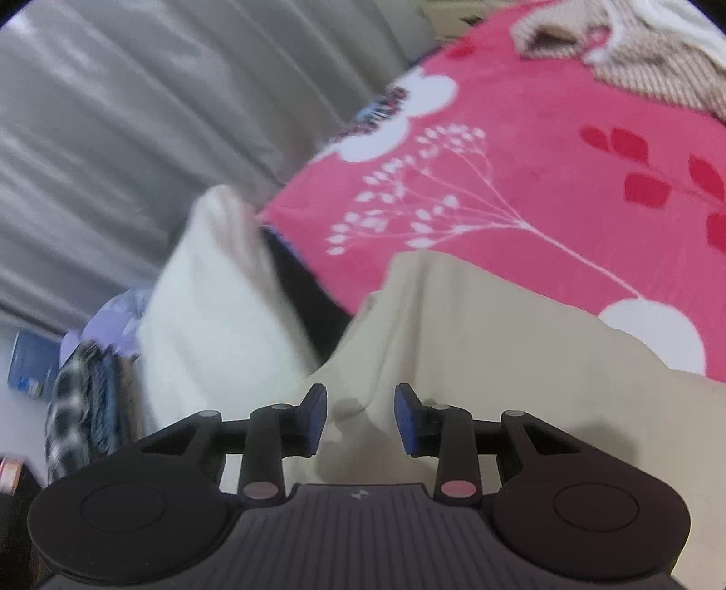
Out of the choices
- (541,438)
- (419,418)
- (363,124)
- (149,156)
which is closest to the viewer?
(541,438)

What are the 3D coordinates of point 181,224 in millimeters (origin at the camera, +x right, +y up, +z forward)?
(-696, 328, 1172)

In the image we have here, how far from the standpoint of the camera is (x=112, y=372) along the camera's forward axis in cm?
34.6

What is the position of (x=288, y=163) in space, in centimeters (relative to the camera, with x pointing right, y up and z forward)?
(-27.0, 54.8, 119.2)

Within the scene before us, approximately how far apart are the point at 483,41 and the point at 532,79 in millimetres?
160

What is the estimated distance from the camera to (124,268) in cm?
108.6

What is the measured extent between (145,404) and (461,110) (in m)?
0.522

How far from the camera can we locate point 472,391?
17.4cm

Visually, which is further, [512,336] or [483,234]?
[483,234]

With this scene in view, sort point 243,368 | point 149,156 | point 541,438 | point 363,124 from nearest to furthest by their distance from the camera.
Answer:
point 541,438
point 243,368
point 363,124
point 149,156

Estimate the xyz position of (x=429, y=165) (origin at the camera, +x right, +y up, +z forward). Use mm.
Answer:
(71, 147, 325)

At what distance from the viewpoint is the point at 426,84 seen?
1.300 feet

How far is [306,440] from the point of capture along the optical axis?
0.094 metres

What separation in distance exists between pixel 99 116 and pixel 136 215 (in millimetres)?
414

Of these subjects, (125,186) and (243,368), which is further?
(125,186)

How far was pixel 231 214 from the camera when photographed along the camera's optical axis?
1.031ft

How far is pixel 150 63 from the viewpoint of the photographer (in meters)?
0.696

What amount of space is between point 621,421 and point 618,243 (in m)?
0.140

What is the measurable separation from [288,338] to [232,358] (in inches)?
1.75

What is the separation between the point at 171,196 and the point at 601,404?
131.8 cm

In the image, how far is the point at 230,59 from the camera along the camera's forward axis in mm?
832

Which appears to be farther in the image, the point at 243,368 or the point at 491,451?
the point at 243,368

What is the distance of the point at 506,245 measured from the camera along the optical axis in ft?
0.826
